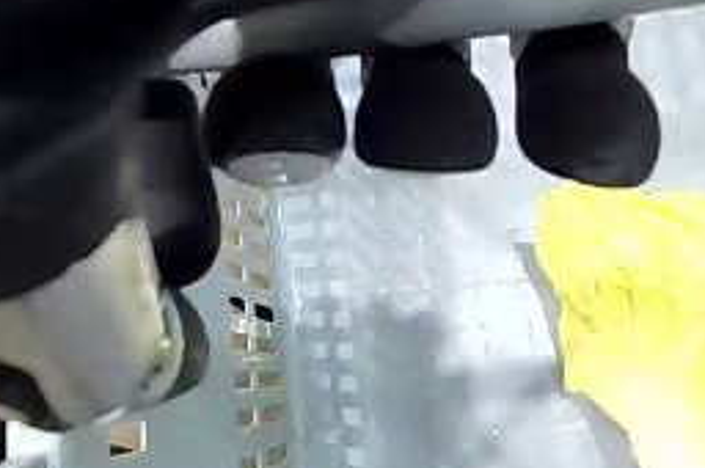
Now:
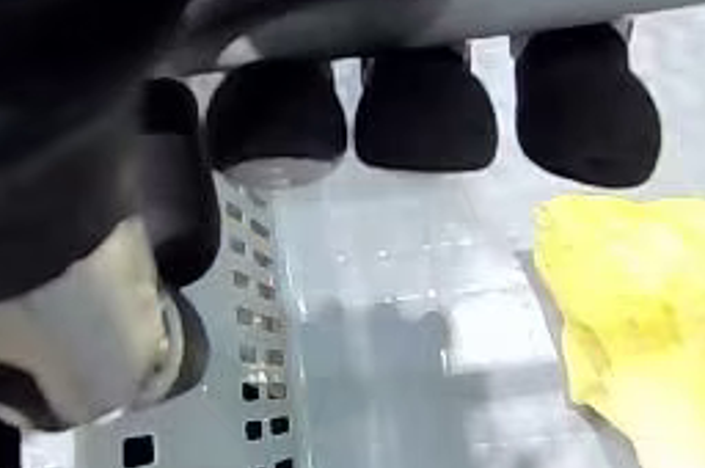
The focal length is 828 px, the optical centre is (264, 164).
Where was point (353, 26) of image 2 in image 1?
on the gripper
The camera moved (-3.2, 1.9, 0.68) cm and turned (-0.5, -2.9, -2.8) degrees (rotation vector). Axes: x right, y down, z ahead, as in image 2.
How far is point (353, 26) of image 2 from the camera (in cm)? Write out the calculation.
Same point in image 1: it moves with the camera, so can't triangulate
Depth ≈ 9.4 cm
